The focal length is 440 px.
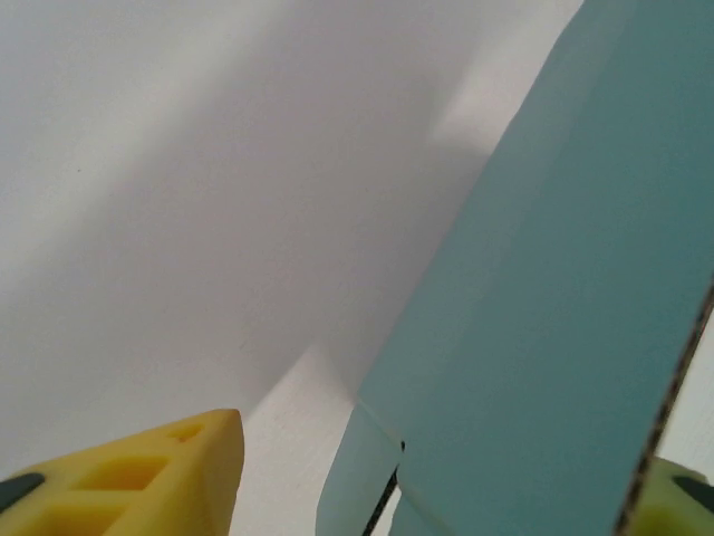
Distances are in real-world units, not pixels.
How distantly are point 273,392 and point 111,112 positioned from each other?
163mm

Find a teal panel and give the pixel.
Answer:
(558, 290)

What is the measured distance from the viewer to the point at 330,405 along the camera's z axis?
20.5cm

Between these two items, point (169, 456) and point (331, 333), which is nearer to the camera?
point (169, 456)

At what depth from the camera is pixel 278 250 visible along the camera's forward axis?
21.7cm

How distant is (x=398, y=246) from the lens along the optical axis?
224 millimetres

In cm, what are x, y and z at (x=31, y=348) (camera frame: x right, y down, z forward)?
(-14.5, 3.7, 19.6)

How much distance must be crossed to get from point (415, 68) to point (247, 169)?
0.363ft

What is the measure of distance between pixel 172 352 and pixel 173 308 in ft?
0.07

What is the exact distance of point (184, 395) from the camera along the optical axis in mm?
199

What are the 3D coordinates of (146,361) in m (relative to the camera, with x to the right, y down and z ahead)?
(-0.095, 0.043, 0.200)

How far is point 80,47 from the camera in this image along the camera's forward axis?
0.23m

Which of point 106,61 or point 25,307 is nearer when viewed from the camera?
point 25,307

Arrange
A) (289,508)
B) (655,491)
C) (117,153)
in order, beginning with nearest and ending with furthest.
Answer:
(655,491) → (289,508) → (117,153)

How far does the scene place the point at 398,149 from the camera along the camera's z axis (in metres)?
0.23

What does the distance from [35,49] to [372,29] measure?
0.18m

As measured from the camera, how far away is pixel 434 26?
0.25 metres

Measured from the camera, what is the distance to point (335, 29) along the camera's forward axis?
244mm
